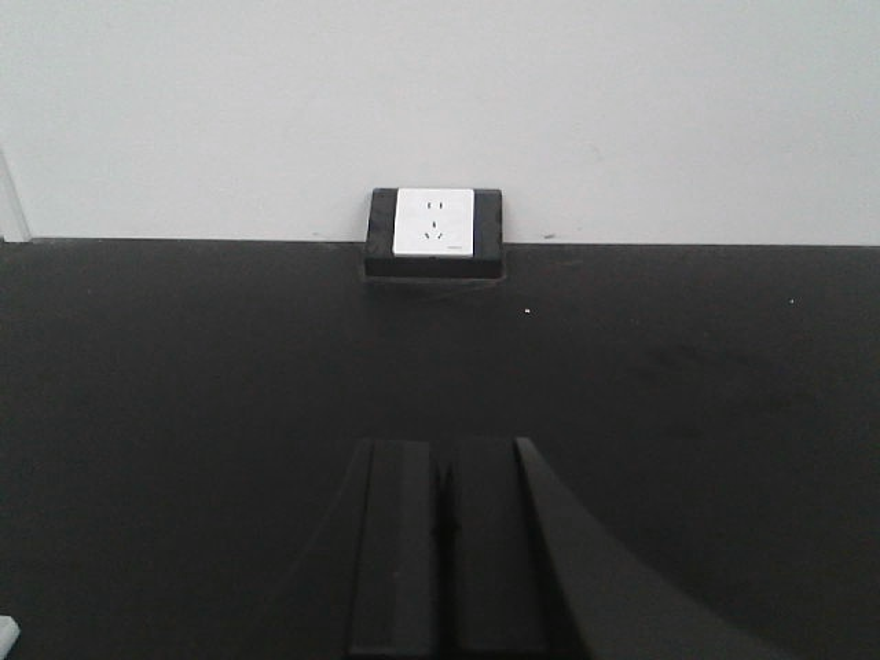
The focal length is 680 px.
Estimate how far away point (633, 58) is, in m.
0.697
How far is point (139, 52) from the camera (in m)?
0.719
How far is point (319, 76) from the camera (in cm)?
72.2
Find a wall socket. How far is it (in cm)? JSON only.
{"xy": [432, 216], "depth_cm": 74.0}
